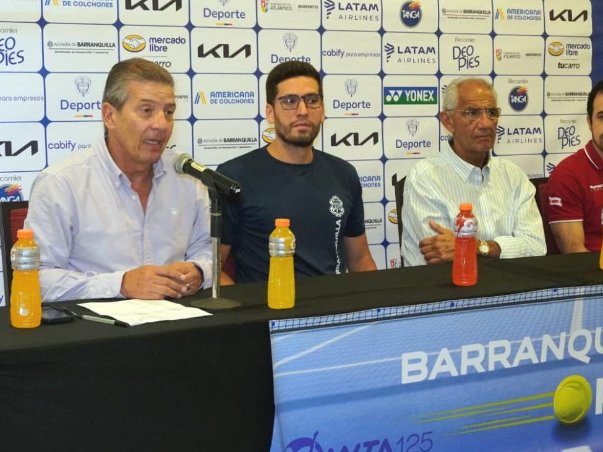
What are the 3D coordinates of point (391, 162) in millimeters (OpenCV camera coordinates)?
(486, -345, 4114)

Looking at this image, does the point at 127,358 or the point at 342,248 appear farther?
the point at 342,248

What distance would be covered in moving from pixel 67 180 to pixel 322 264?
3.29 feet

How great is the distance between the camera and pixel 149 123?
7.84 ft

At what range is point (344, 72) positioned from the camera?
4010mm

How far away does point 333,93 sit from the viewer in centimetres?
400

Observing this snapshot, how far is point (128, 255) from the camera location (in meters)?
2.44

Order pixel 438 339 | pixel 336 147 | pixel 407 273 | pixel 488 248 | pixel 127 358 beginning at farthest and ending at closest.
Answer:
pixel 336 147 > pixel 488 248 > pixel 407 273 > pixel 438 339 > pixel 127 358

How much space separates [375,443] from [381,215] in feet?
7.57

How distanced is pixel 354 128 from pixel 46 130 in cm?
154

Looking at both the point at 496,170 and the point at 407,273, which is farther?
the point at 496,170

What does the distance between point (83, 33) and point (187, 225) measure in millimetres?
1481

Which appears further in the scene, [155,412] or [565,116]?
[565,116]

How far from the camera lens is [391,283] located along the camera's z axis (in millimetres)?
2257

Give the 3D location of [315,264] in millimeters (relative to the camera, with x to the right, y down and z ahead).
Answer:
(54, 147, 2883)

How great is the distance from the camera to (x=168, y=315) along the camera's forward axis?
6.13ft

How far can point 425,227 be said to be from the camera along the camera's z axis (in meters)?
2.98

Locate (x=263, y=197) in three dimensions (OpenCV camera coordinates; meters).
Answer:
(-0.14, -0.11, 2.85)

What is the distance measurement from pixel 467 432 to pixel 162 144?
4.16 ft

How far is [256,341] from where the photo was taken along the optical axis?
1829 millimetres

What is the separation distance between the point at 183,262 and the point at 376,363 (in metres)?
0.71

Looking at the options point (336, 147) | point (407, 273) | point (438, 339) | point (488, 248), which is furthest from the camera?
point (336, 147)

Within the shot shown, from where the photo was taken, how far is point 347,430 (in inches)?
75.3
